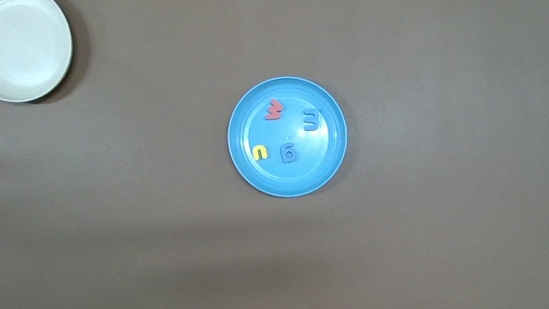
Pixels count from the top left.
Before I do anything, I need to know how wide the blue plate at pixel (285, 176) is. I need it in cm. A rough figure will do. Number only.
20

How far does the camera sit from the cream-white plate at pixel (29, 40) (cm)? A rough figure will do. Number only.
64

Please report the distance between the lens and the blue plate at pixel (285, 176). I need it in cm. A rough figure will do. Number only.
64

